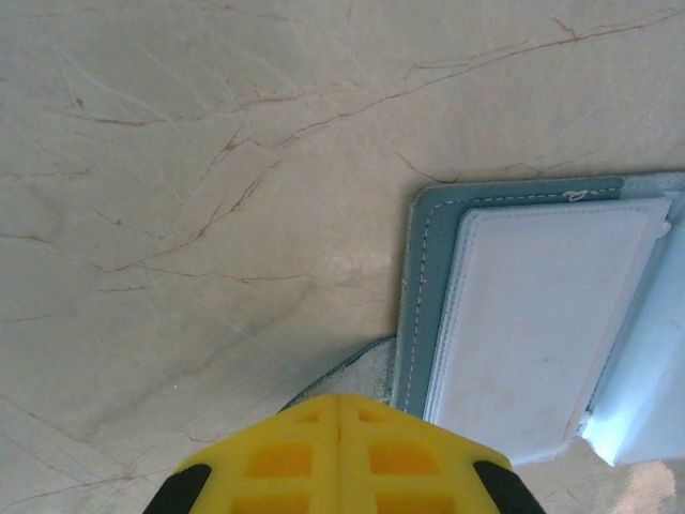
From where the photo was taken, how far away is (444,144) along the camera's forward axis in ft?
0.300

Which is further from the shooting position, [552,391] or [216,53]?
[552,391]

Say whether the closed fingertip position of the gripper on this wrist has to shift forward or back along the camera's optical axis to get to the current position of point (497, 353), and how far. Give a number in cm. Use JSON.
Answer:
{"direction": "forward", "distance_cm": 1.9}

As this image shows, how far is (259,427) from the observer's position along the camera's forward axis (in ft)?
0.245

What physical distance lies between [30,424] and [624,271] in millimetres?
151

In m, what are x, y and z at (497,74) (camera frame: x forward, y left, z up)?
(0.088, -0.034, 0.039)

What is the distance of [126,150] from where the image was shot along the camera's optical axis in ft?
0.243

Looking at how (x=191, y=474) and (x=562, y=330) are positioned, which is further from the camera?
(x=562, y=330)

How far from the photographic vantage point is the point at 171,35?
0.225ft

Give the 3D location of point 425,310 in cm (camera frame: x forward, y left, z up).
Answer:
(10.3, -2.2, -1.3)

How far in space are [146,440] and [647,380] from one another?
0.145 m

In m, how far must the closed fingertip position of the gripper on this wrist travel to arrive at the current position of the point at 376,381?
0.022

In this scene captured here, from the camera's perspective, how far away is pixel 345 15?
0.075 metres

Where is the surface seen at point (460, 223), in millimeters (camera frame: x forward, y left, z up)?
(94, -28, 8)

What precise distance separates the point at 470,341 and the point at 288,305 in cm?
4.7

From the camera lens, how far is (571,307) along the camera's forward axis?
11.2 cm

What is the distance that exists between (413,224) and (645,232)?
64 mm

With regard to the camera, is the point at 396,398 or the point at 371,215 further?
the point at 396,398

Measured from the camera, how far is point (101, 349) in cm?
9.0

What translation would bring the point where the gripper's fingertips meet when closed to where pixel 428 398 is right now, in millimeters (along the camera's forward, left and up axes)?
(22, -24, -3)

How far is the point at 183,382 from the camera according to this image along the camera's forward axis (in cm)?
9.9

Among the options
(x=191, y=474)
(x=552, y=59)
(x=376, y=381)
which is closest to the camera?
(x=191, y=474)

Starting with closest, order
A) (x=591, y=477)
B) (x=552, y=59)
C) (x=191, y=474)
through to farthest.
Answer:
1. (x=191, y=474)
2. (x=552, y=59)
3. (x=591, y=477)

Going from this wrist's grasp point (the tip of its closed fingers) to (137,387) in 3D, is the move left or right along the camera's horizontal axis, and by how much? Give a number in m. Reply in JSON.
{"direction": "left", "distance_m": 0.047}

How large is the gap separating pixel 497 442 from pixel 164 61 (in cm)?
13.5

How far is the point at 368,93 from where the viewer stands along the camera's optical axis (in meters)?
0.082

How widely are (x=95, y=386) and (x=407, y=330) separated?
0.240ft
